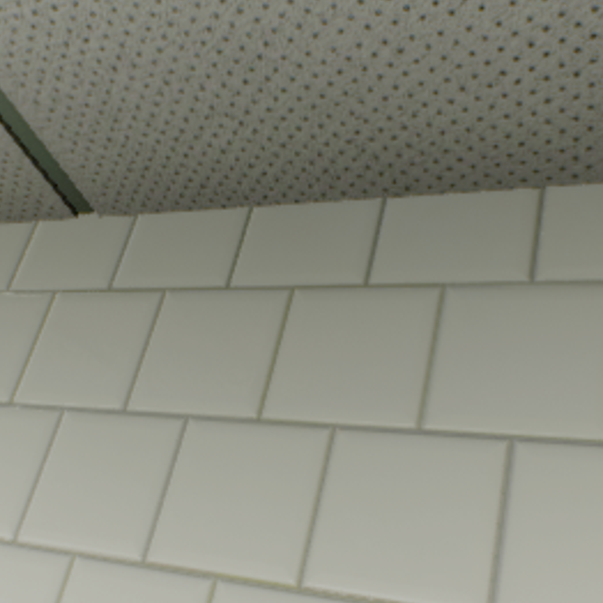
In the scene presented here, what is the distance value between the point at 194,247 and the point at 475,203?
1.64ft

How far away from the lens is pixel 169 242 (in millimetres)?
1425

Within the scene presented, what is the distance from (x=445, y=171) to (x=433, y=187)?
0.13ft

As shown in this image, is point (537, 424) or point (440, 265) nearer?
point (537, 424)

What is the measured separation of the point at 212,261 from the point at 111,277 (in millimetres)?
212

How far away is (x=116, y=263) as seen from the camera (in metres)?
1.44

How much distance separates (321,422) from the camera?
3.58ft

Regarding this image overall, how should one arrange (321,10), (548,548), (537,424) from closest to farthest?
(548,548), (537,424), (321,10)

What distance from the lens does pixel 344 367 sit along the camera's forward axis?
114 centimetres

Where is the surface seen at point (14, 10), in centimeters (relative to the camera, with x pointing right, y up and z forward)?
(-42, 41, 116)

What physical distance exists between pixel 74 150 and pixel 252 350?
51cm

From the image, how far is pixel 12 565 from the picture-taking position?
3.61 ft

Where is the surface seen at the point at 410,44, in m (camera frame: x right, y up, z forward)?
(0.14, 0.33, 1.08)

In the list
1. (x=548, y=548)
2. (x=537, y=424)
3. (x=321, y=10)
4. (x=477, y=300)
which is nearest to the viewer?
(x=548, y=548)

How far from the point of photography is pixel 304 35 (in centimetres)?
110

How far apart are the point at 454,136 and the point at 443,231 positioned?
5.6 inches

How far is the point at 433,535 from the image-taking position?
3.08 feet

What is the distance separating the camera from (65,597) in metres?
1.04

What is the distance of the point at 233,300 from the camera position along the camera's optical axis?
129 centimetres

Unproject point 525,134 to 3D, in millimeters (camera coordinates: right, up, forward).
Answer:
(320, 226, 1153)

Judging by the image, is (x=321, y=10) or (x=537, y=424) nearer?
(x=537, y=424)

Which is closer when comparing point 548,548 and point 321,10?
point 548,548

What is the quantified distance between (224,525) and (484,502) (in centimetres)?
37
